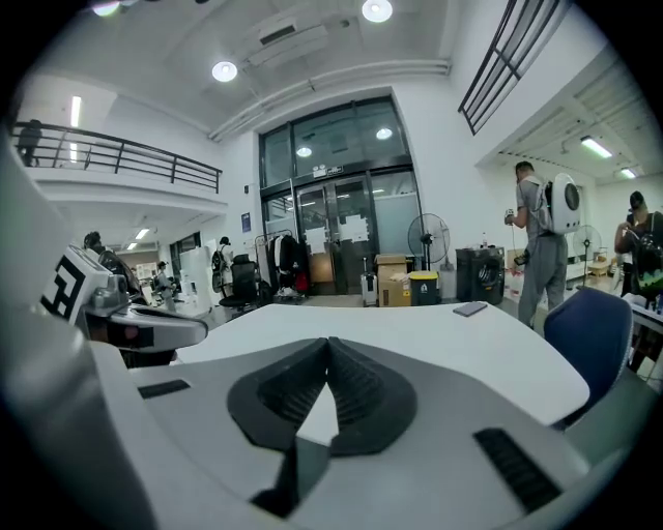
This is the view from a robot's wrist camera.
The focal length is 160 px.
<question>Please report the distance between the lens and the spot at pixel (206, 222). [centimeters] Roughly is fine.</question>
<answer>398</answer>
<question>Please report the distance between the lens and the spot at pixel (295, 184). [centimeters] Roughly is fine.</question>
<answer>332</answer>
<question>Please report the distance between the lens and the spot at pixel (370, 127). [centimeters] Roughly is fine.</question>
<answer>285</answer>
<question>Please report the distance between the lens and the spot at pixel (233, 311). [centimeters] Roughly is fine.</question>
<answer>303</answer>
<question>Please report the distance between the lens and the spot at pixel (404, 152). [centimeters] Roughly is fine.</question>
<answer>273</answer>
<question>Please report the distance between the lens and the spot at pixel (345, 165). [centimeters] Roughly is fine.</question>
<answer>297</answer>
